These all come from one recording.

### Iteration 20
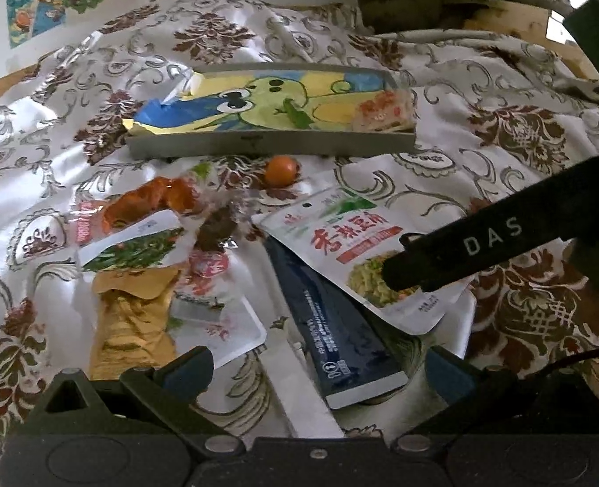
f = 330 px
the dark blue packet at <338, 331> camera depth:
17.9 centimeters
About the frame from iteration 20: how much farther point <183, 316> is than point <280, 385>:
2.6 centimeters

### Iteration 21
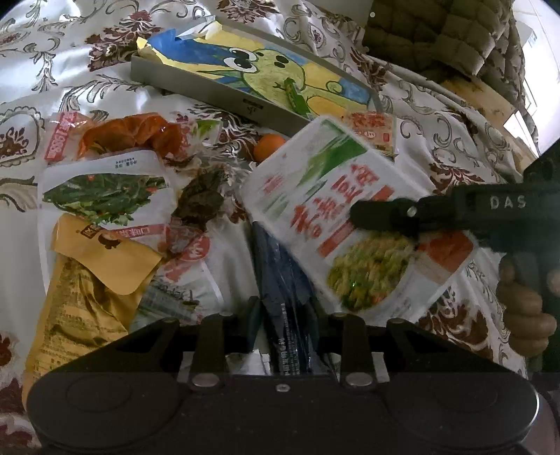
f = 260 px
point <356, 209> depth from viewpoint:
15.5 centimeters

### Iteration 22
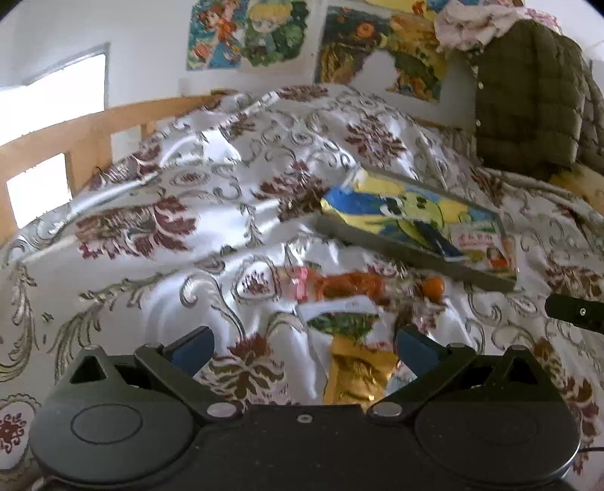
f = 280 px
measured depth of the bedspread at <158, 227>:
30.6 centimeters

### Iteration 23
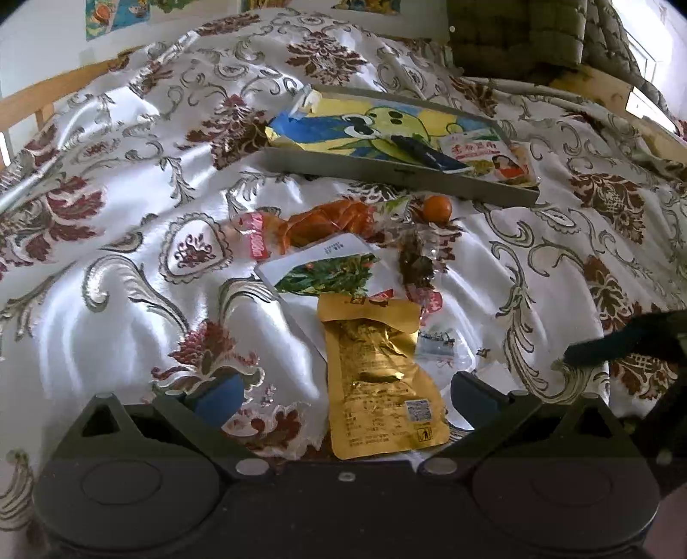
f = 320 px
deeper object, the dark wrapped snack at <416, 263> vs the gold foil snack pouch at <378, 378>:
The dark wrapped snack

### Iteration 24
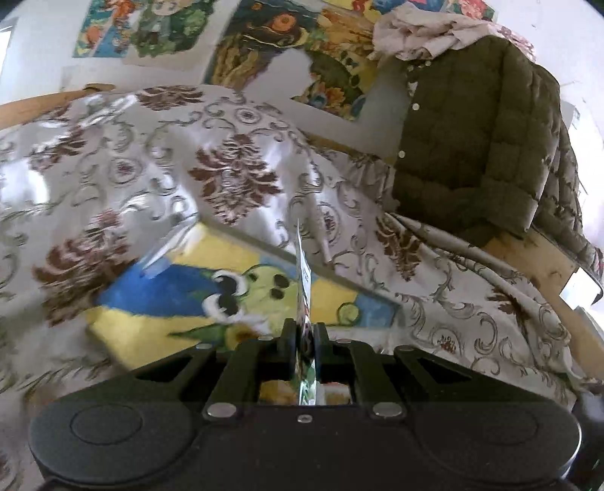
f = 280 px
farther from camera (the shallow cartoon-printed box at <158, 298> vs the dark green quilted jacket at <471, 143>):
The dark green quilted jacket
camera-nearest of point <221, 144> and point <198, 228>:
Point <198, 228>
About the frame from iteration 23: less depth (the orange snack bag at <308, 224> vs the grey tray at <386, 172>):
The orange snack bag
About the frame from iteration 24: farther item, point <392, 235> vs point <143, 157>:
Point <392, 235>
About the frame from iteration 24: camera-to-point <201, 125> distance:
48.0 centimeters
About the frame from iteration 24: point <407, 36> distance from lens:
60.1 centimeters
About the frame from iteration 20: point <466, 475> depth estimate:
4.1 centimeters
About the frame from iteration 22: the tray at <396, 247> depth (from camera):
42.1 centimeters
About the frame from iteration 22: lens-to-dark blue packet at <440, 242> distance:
42.5 centimeters
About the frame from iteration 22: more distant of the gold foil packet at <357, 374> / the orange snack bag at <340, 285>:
The orange snack bag
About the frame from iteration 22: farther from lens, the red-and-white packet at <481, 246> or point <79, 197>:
The red-and-white packet at <481, 246>
